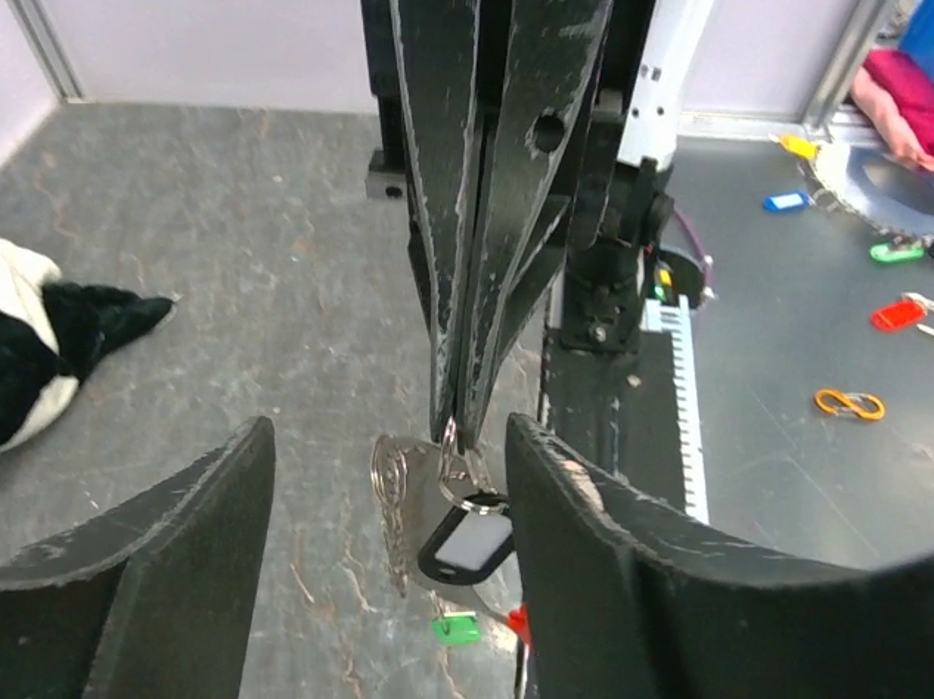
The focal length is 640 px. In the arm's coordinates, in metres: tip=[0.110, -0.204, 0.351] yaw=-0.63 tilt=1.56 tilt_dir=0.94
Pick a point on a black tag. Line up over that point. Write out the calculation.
Black tag: at (469, 544)
Going straight down, the gripper lands at: (400, 495)
Error right in the image ≈ 0.019 m
Error up in the image ≈ -0.012 m
Image right, in the arm's axes = (cos(yaw), sin(yaw)) = (cos(-0.63), sin(-0.63)) = (0.808, -0.589)
Image up, in the arm's axes = (-sin(yaw), cos(yaw)) = (0.589, 0.808)
Move = error right × image right + error up × image up = 0.019 × (0.808, -0.589) + (-0.012) × (0.589, 0.808) = (0.008, -0.021) m
Goal = tip + move = (0.110, -0.204) + (0.008, -0.021) = (0.118, -0.225) m
Distance to move = √(0.008² + (-0.021)²) = 0.022 m
Lined up already (within 0.02 m)? 0.022 ≥ 0.02, so no
